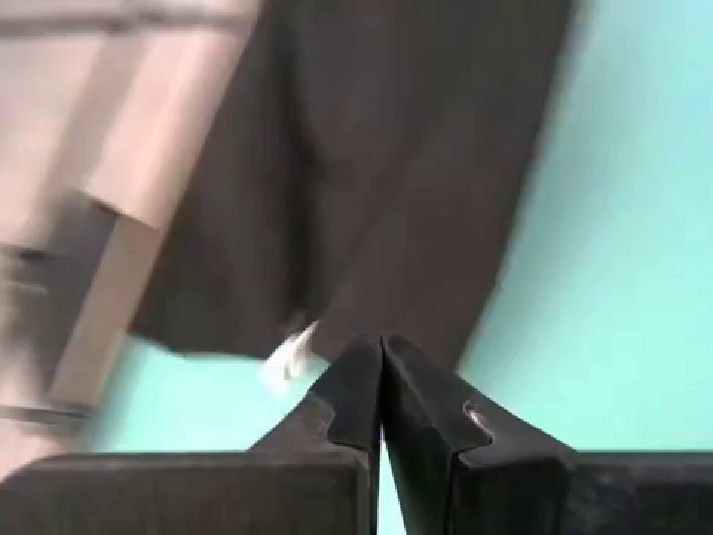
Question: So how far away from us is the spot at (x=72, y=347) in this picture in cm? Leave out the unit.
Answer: 39.7

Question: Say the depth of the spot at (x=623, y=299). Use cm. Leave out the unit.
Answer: 32.6

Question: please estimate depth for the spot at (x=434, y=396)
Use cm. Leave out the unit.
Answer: 7.4

